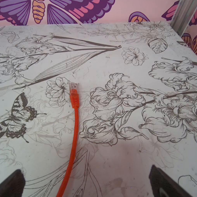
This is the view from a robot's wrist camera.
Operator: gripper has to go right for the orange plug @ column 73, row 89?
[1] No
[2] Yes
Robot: 1
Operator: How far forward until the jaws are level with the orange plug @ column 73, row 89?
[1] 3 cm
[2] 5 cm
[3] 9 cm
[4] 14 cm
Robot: 4
